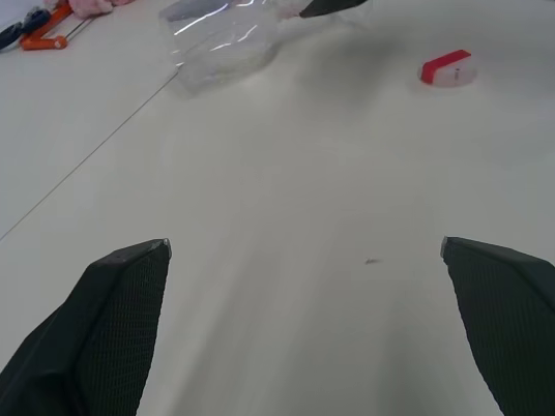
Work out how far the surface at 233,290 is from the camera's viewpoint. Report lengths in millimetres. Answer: Somewhere near 195 mm.
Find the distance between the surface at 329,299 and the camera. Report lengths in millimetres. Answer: Roughly 181 mm.
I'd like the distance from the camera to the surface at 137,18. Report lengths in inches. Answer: 19.9 in from the camera.
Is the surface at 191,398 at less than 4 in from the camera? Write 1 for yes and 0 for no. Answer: 0
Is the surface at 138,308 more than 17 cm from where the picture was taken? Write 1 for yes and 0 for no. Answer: 0
